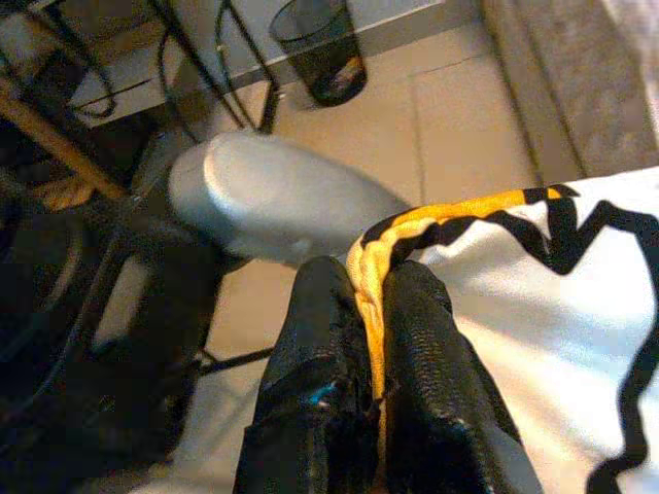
[request] What is the depth value of the surface at column 472, row 362?
[reply] The camera is 6.6 cm from the surface at column 472, row 362.
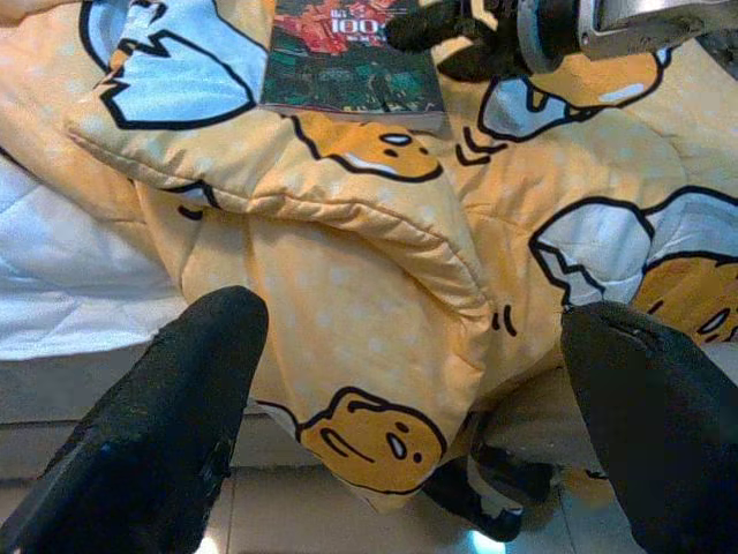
[request] What is the depth value of the book at column 347, row 53?
[reply] The camera is 40.6 cm from the book at column 347, row 53.
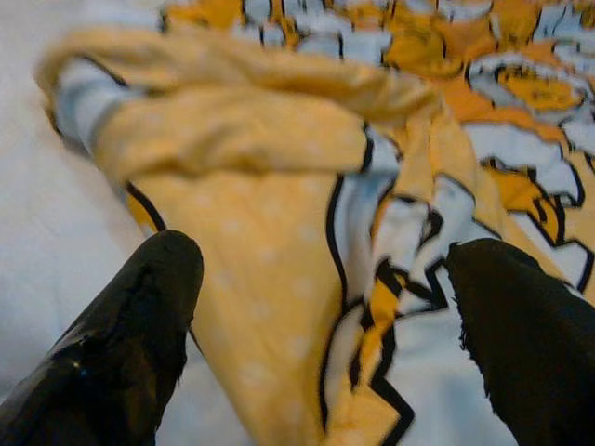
[request] What is the depth value of the folded yellow blanket at column 278, row 232?
[reply] The camera is 22.2 cm from the folded yellow blanket at column 278, row 232.
